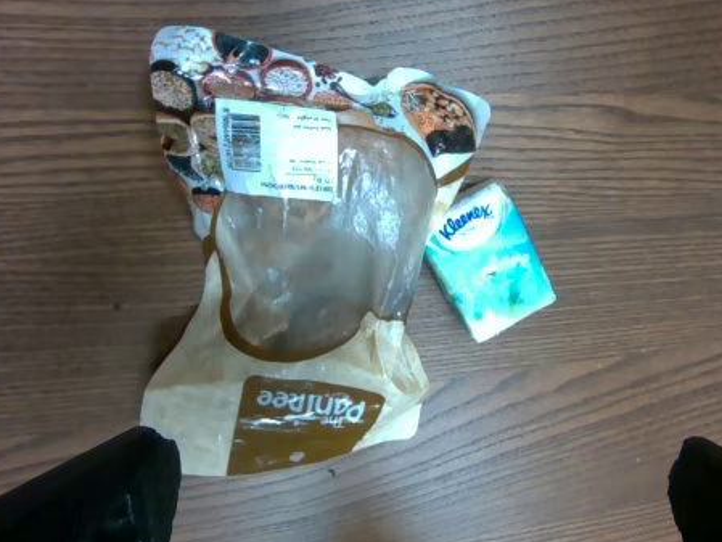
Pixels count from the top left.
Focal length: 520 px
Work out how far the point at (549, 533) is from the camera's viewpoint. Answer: 35.9cm.
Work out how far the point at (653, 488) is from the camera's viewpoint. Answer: 36.0cm.
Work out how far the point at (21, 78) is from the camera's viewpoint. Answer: 25.4cm.
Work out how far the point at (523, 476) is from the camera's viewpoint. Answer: 34.3cm.
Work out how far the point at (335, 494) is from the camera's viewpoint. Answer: 32.8cm.
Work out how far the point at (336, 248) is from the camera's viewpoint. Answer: 24.2cm.
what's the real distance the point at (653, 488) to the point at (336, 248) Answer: 30.7cm.
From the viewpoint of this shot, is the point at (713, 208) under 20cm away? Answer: No.
